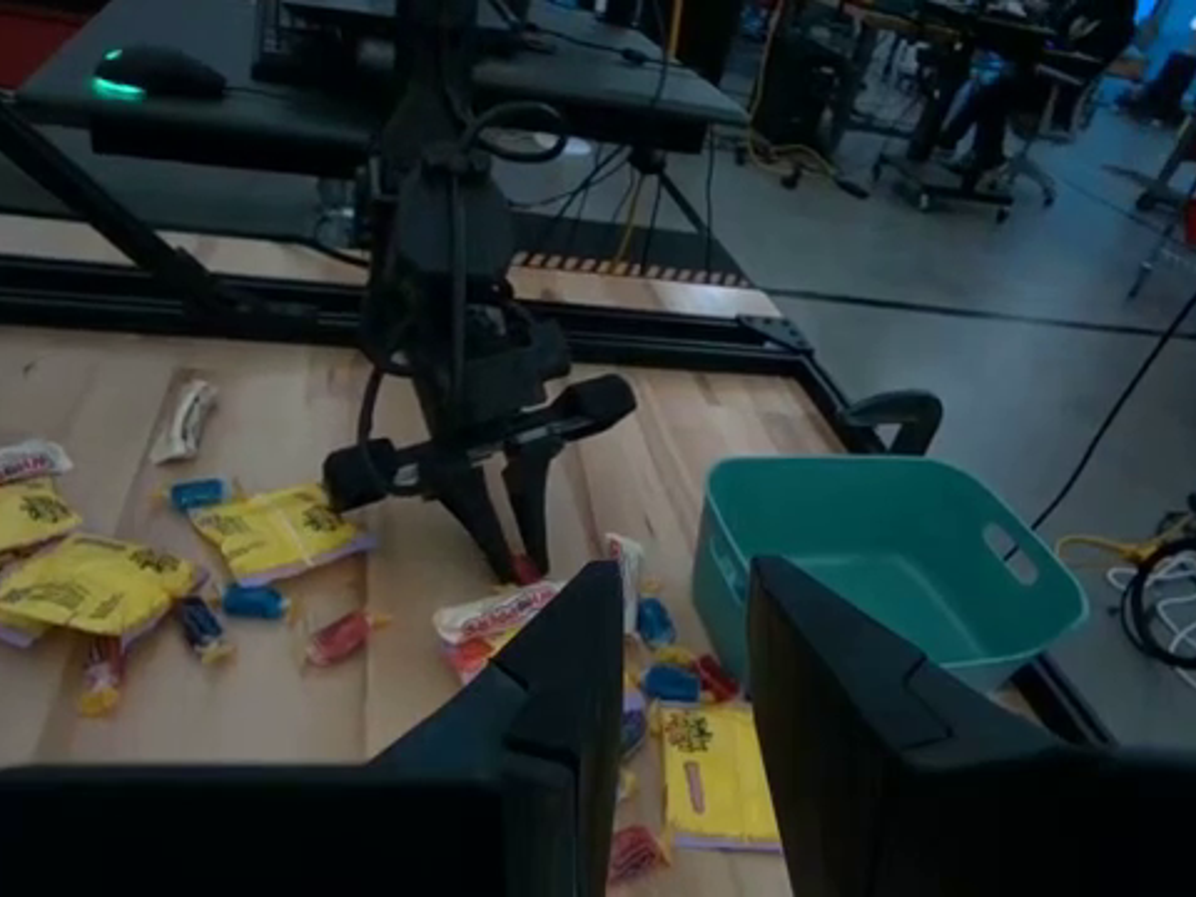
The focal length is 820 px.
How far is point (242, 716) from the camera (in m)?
0.377
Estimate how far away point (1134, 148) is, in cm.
505.7
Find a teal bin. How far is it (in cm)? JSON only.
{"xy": [893, 526], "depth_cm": 55.6}
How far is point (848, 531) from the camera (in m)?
0.550
